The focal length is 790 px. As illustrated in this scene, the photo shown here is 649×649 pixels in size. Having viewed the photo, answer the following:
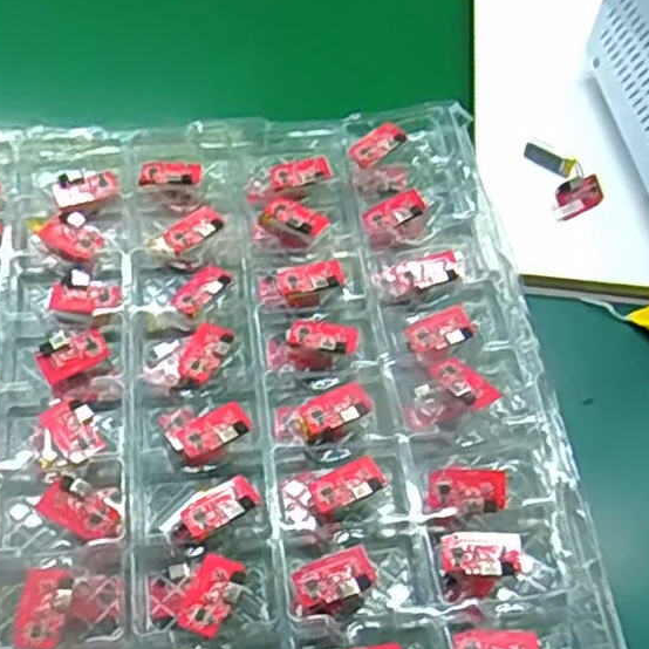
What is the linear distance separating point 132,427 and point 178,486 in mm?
39

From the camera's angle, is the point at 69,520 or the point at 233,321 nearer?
the point at 69,520

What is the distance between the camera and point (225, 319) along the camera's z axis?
43.1cm

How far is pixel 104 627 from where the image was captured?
1.081ft

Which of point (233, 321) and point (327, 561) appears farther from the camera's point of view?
point (233, 321)

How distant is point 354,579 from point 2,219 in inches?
11.56

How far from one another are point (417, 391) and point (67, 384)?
0.185m

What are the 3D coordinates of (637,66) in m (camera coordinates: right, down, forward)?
(0.196, -0.156, 0.536)

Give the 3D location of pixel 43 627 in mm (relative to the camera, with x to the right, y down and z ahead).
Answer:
(-120, 129, 316)

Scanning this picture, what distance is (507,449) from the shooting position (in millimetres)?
397

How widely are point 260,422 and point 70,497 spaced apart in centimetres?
10.0

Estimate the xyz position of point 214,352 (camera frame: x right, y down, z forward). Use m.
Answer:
(-0.058, 0.017, 0.416)

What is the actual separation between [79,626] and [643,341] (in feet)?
1.156

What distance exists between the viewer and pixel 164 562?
13.66 inches

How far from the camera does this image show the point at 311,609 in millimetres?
332

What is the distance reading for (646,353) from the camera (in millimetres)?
477

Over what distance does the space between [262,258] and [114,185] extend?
0.106 metres

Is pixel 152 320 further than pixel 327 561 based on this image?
Yes

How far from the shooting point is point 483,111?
2.523 feet

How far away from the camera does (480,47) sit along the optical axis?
829 millimetres

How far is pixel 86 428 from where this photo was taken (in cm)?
38.1
